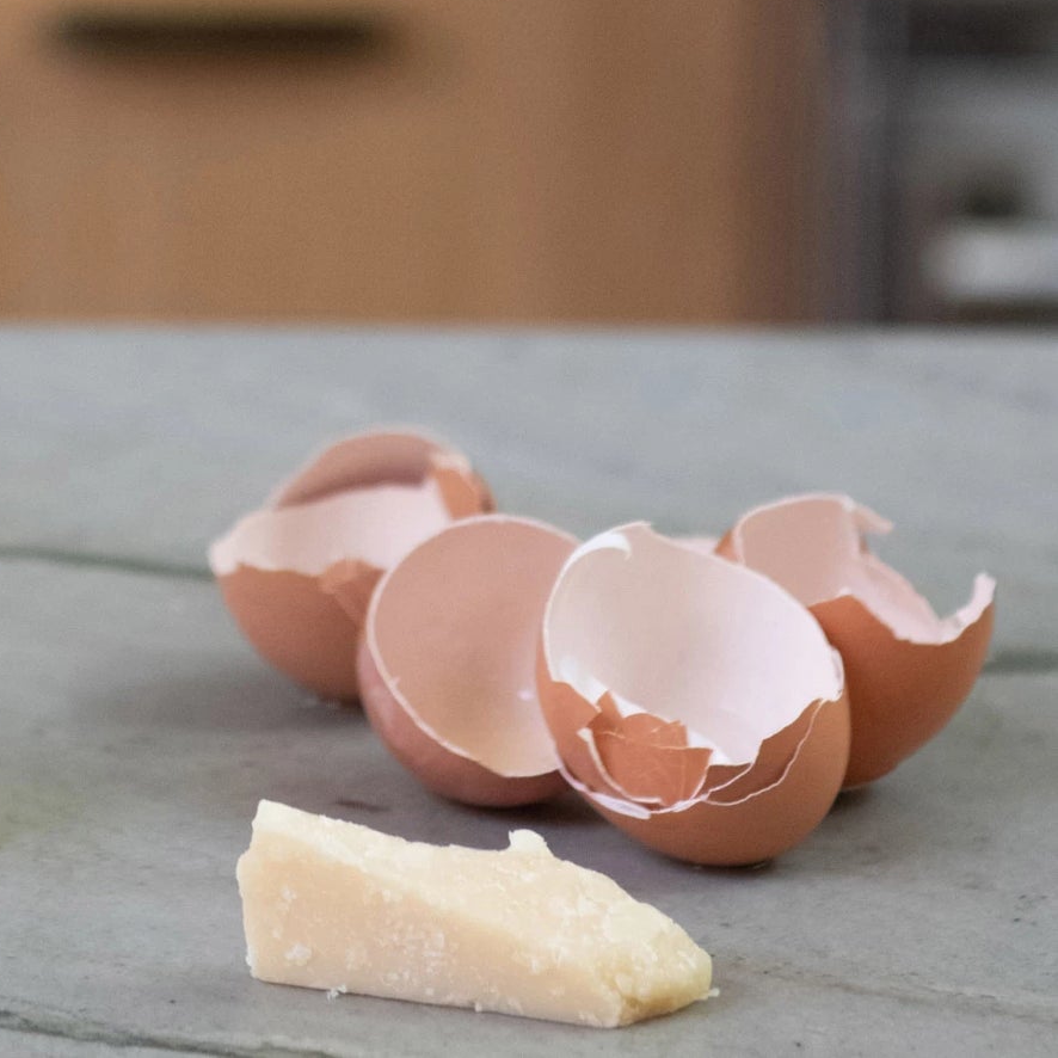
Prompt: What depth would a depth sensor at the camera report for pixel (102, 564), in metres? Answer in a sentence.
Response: Pixel (102, 564) sits about 0.75 meters away.

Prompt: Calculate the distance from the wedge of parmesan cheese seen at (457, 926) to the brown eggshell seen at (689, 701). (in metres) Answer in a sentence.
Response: It's about 0.07 meters.

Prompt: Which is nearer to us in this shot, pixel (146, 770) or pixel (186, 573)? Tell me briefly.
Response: Closer: pixel (146, 770)

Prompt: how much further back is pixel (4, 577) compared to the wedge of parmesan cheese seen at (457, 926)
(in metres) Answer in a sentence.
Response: My estimate is 0.18 meters.

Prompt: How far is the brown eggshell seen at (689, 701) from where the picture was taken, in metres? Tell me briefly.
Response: Depth: 0.62 meters.

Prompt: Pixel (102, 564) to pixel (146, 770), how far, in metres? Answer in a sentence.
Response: It's about 0.11 meters.

